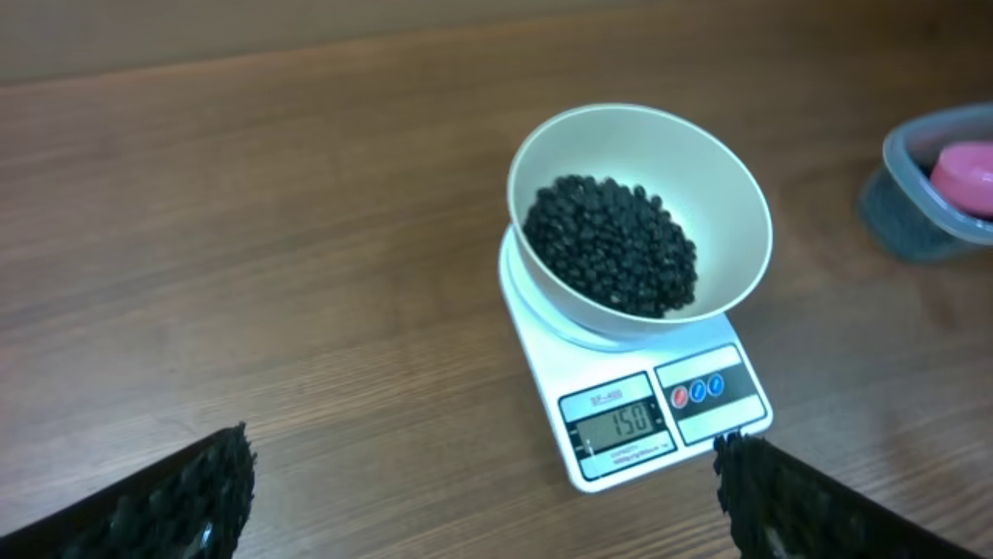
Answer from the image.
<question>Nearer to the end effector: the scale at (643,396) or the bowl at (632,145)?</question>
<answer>Pretty sure it's the scale.</answer>
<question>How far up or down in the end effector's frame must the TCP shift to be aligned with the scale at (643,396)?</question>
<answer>You'd move 14.8 cm down.</answer>
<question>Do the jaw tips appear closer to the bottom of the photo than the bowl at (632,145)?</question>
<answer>Yes.</answer>
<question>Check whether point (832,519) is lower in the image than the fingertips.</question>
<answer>Yes.</answer>
